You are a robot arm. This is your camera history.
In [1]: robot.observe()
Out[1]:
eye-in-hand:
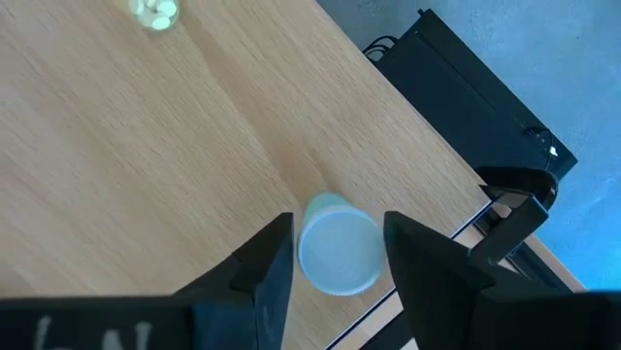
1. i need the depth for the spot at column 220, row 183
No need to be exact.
Around 146 mm.
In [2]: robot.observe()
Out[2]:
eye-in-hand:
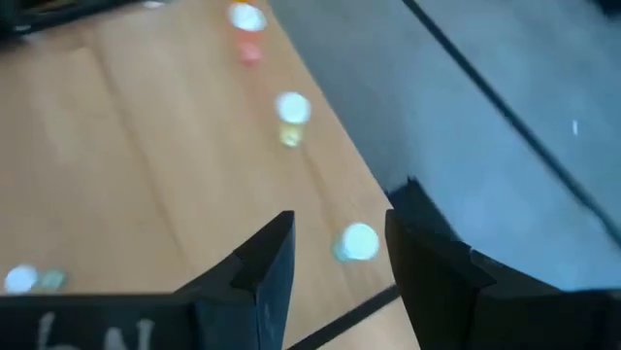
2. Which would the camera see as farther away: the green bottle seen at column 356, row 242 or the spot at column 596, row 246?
The spot at column 596, row 246, it's more distant.
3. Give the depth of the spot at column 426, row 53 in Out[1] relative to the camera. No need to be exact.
652 mm or so.
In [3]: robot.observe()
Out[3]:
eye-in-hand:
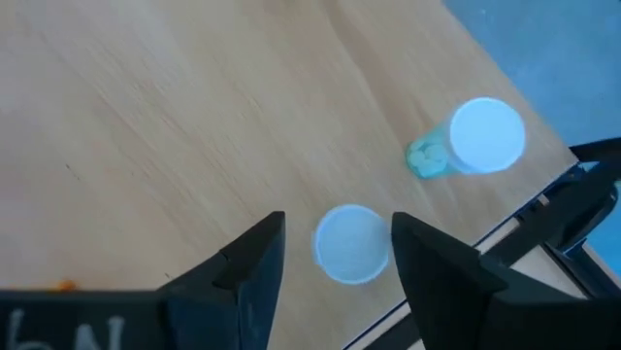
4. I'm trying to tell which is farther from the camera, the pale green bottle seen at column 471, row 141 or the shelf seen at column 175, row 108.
That's the shelf.
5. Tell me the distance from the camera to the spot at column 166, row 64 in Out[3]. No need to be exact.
About 172 mm.
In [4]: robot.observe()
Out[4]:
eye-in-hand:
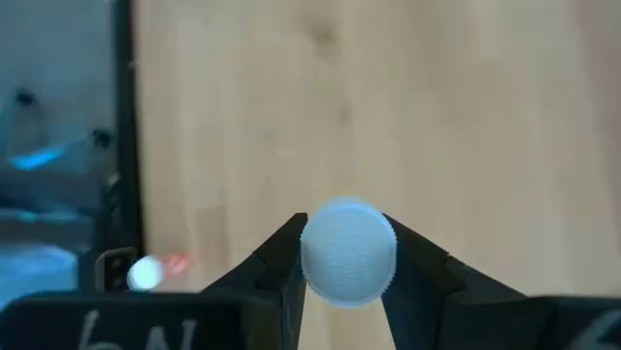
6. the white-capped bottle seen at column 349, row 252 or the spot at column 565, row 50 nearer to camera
Should be the white-capped bottle seen at column 349, row 252.
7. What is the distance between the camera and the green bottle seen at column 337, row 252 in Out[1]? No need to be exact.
Maybe 100 mm.
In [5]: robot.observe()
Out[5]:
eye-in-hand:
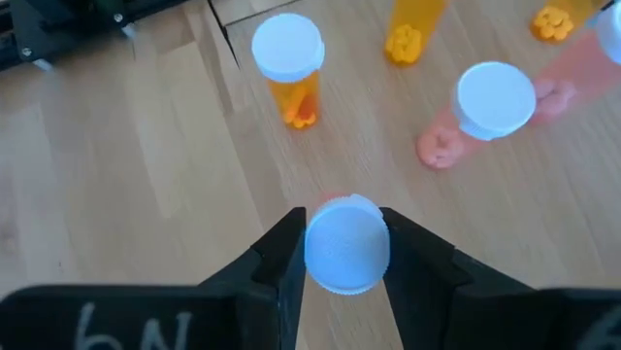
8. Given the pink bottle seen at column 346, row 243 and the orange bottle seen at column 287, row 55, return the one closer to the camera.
The pink bottle.
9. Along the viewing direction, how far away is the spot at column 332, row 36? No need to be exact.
Roughly 183 mm.
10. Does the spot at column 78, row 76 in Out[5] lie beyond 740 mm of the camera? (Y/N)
N.
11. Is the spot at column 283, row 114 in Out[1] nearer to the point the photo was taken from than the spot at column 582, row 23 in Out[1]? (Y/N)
Y.
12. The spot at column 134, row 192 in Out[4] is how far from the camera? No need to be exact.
Roughly 344 mm from the viewpoint.
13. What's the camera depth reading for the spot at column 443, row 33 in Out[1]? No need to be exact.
I'd estimate 651 mm.
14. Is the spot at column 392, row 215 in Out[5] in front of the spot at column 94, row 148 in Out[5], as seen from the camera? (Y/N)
Y.
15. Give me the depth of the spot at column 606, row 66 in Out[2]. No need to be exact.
1724 mm from the camera.
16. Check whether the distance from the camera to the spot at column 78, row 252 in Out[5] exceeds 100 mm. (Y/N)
Y.
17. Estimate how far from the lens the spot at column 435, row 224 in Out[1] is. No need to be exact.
The camera is 148 mm from the spot at column 435, row 224 in Out[1].
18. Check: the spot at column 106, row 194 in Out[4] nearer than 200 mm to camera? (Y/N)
N.
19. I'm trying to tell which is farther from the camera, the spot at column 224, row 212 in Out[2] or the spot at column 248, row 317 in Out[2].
the spot at column 224, row 212 in Out[2]
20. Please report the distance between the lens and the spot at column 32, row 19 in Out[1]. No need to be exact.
Roughly 142 mm from the viewpoint.
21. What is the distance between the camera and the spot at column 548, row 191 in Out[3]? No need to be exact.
I'd say 165 mm.
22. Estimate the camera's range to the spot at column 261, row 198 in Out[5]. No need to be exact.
313 mm, roughly.
